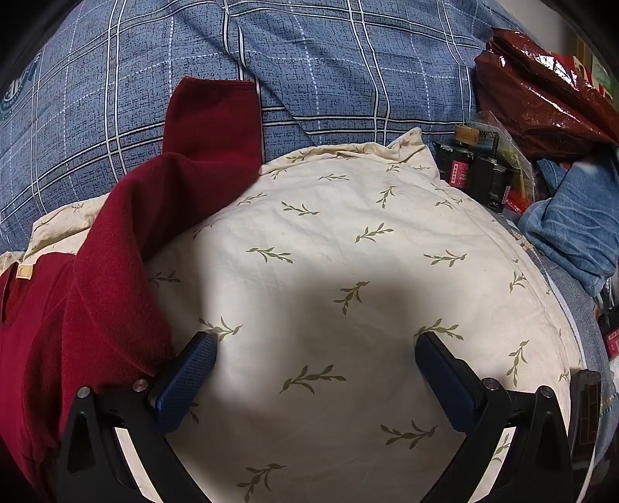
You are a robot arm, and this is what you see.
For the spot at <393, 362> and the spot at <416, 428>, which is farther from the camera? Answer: The spot at <393, 362>.
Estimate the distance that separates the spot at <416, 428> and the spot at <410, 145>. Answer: 29.3 cm.
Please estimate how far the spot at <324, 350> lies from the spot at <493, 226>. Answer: 18.9 cm.
